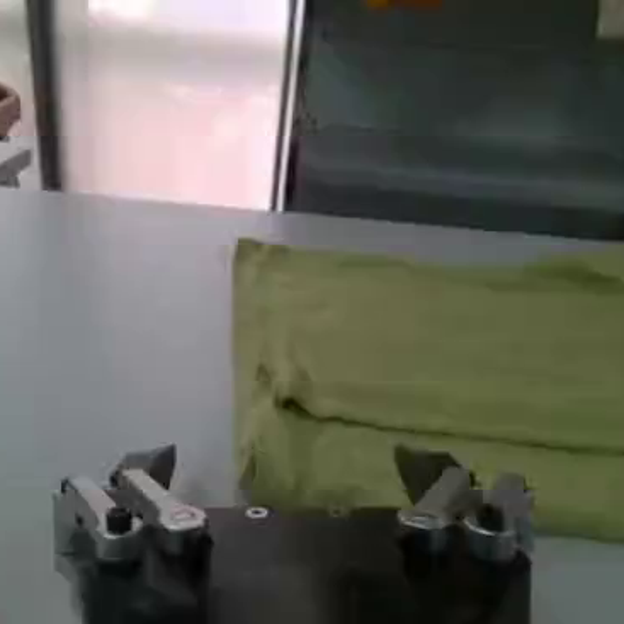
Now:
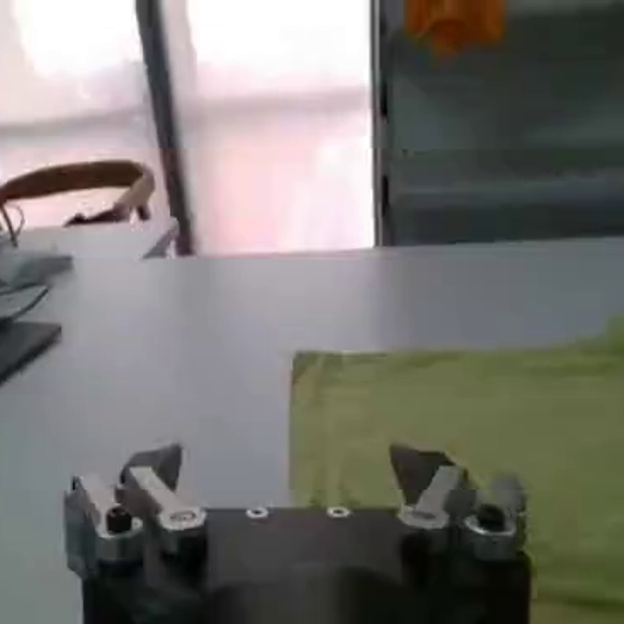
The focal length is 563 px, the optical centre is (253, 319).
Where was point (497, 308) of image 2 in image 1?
[448, 306]
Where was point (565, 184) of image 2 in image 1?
[479, 179]
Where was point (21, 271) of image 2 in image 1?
out of view
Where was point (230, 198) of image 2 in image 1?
[112, 145]
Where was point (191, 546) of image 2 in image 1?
on the gripper
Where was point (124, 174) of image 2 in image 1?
out of view
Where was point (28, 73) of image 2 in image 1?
out of view
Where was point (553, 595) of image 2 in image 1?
out of view
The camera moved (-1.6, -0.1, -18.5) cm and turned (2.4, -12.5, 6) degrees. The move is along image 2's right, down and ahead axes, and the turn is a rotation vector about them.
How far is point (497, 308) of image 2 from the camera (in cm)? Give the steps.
Match in image 1: (448, 306)
Lens distortion: small
Corrected for the turn = (448, 306) rotated by (-2.4, 12.5, -6) degrees = (597, 300)
Disparity in x = 597 - 497 = 100 px
Pixels from centre = 597 - 253 = 344 px
Depth = (focal length · move right - pixels from centre · move ahead) / disparity = (563 · (-1.6) - 344 · (-18.5)) / 100 = (-900.8 - (-6364)) / 100 = 5463.2 / 100 = 54.6 cm
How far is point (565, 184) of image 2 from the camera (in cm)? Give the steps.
Match in image 1: (479, 179)
Lens distortion: small
Corrected for the turn = (479, 179) rotated by (-2.4, 12.5, -6) degrees = (617, 157)
Disparity in x = 617 - 565 = 52 px
Pixels from centre = 617 - 253 = 364 px
Depth = (focal length · move right - pixels from centre · move ahead) / disparity = (563 · (-1.6) - 364 · (-18.5)) / 52 = (-900.8 - (-6734)) / 52 = 5833.2 / 52 = 112.2 cm
